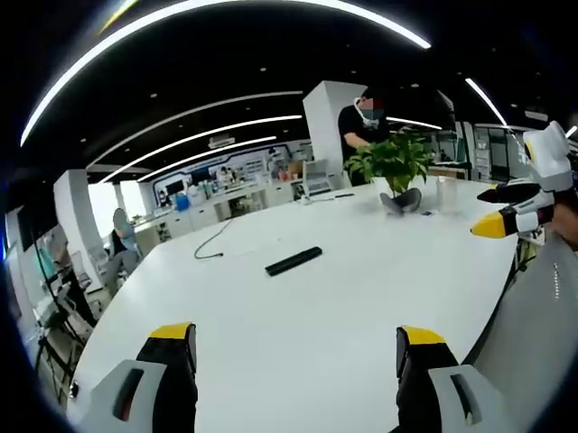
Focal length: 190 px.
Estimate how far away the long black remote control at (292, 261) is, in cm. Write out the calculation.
Physical size: about 14.8 cm
Edges: (267, 272), (321, 249)
Apparent size = sqrt((321 - 267)^2 + (272 - 249)^2) = 59 px
Depth = focal length * physical size / apparent size = 190 * 14.8 / 59 = 47.7 cm
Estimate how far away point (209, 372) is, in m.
0.203
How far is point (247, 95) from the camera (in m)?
2.834
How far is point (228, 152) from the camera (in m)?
5.130
